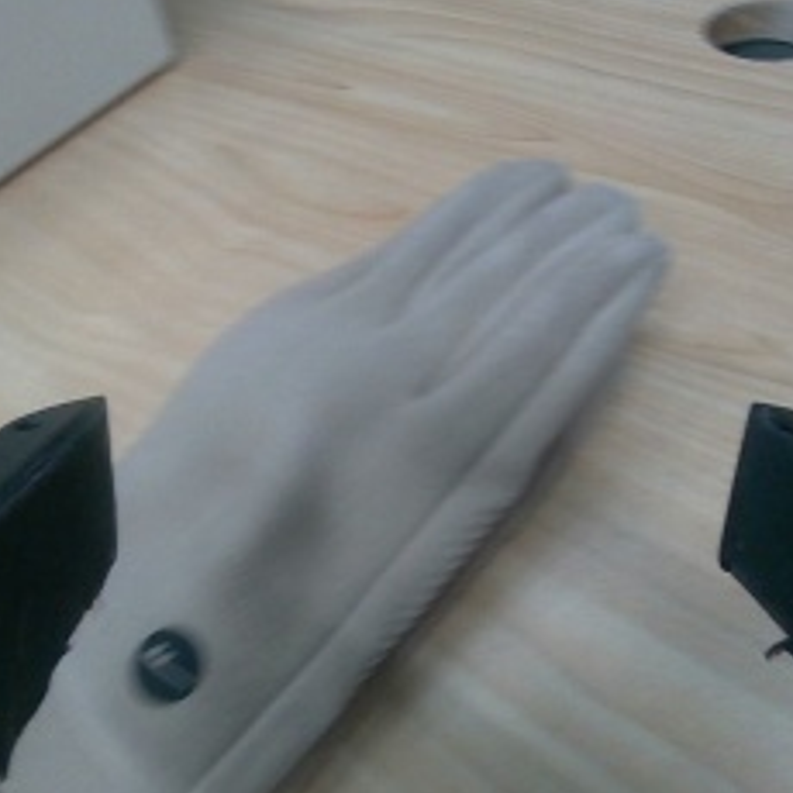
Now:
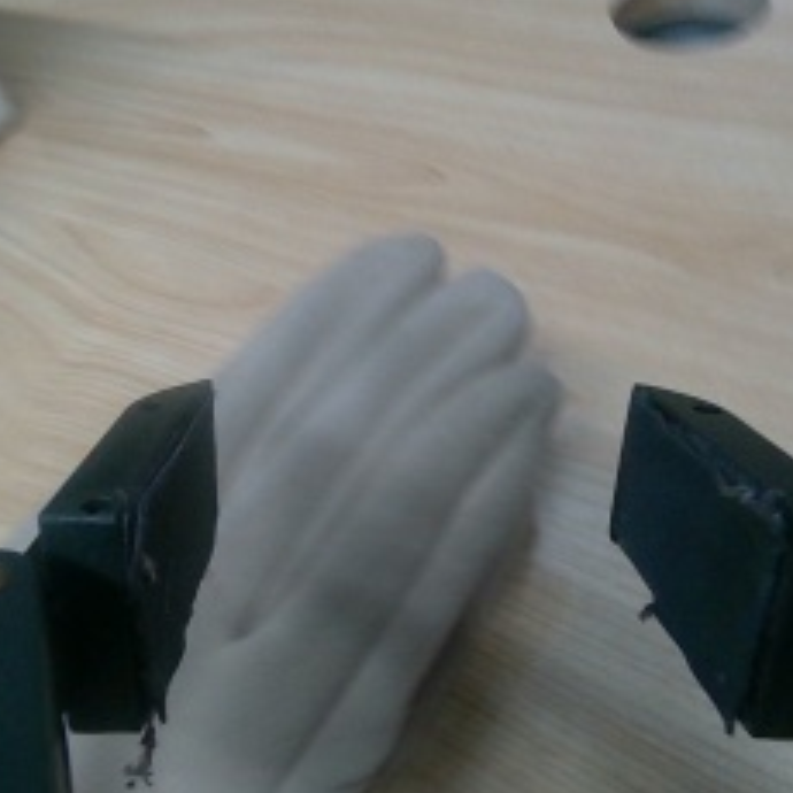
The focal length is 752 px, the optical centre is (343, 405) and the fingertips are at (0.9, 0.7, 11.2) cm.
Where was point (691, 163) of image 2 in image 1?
[762, 145]
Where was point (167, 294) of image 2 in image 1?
[313, 205]
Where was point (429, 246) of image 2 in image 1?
[554, 170]
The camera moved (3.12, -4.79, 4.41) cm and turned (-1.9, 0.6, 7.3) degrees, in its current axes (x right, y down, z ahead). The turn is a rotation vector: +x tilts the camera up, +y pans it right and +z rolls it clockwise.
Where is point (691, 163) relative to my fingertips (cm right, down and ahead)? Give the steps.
Match in image 1: (762, 145)
Lens distortion: small
Corrected for the turn = (762, 145) rotated by (1.9, -0.6, -7.3) degrees = (719, 67)
Parallax in y = 67 − 163 = -96 px
Pixels from centre = 67 − 405 = -338 px
Depth = (focal length × move down − pixels from centre × move ahead) ÷ parallax = (752 × (-4.79) − (-338) × 4.41) ÷ (-96) = (-3602.08 − (-1490.58)) ÷ (-96) = -2111.5 ÷ (-96) = 22.0 cm
Right of the camera = (x − centre x) × depth ÷ focal length = (691 − 343) × 22.0 ÷ 752 = 10.2 cm
Down from the camera = (y − centre y) × depth ÷ focal length = (163 − 405) × 22.0 ÷ 752 = -7.1 cm
From the fingertips = (right, down, depth) − fingertips = (10.2, -7.1, 22.0) − (0.9, 0.7, 11.2) = (9.3, -7.8, 10.8) cm
Between the fingers? no
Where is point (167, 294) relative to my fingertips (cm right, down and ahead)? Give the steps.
Match in image 1: (313, 205)
Lens distortion: small
Corrected for the turn = (313, 205) rotated by (1.9, -0.6, -7.3) degrees = (278, 184)
Parallax in x = 278 − 167 = 111 px
Pixels from centre = 278 − 343 = -65 px
Depth = (focal length × move right − pixels from centre × move ahead) ÷ parallax = (752 × 3.12 − (-65) × 4.41) ÷ 111 = (2346.24 − (-286.65)) ÷ 111 = 2632.89 ÷ 111 = 23.7 cm
Right of the camera = (x − centre x) × depth ÷ focal length = (167 − 343) × 23.7 ÷ 752 = -5.5 cm
Down from the camera = (y − centre y) × depth ÷ focal length = (294 − 405) × 23.7 ÷ 752 = -3.5 cm
From the fingertips = (right, down, depth) − fingertips = (-5.5, -3.5, 23.7) − (0.9, 0.7, 11.2) = (-6.4, -4.2, 12.5) cm
Between the fingers? no
